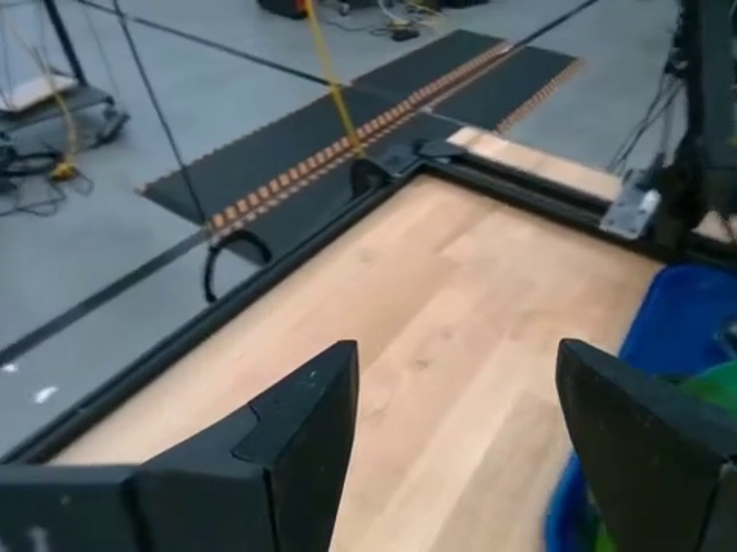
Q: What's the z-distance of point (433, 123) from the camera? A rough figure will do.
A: 107in
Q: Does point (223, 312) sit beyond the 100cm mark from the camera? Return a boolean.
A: false
